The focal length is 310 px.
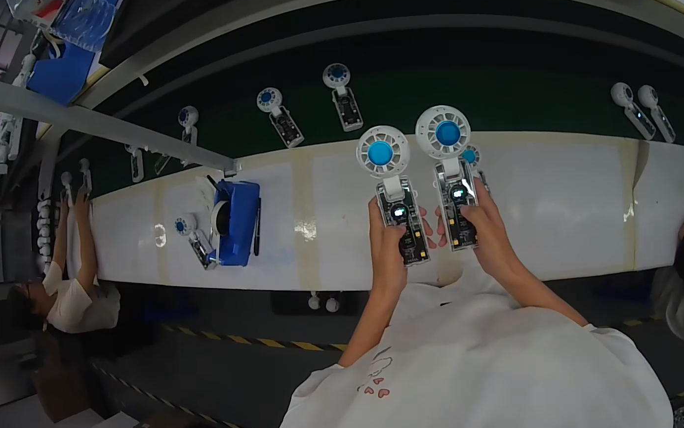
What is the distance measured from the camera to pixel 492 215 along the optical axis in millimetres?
321

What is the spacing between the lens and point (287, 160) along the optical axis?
2.361 feet

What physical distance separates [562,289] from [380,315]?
4.016 ft

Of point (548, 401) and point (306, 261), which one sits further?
point (306, 261)

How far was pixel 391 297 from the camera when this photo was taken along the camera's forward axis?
1.174ft

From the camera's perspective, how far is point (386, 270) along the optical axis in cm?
34.3

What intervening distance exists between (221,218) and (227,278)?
0.619 ft

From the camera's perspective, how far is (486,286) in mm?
453

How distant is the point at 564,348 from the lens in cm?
19.8

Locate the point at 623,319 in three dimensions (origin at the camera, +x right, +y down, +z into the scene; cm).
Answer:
(138.8, 50.7, 95.2)

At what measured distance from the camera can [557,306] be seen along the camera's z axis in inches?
12.34

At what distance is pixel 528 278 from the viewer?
12.49 inches

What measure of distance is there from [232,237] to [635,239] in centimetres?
97.8

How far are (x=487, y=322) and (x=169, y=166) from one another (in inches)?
37.02

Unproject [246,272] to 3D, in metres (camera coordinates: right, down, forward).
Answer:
(-0.246, 0.143, 0.740)

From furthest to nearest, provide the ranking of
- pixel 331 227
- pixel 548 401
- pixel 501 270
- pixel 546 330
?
pixel 331 227, pixel 501 270, pixel 546 330, pixel 548 401

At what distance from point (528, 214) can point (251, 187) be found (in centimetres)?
63.4

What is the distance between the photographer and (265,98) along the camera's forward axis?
68.9 cm

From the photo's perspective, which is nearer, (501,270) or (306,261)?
(501,270)

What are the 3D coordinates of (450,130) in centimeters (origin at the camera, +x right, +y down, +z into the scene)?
(11.6, -9.4, 31.0)

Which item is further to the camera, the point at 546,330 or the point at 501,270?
the point at 501,270

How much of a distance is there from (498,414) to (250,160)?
725 millimetres

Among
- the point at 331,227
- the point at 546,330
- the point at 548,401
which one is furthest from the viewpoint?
the point at 331,227
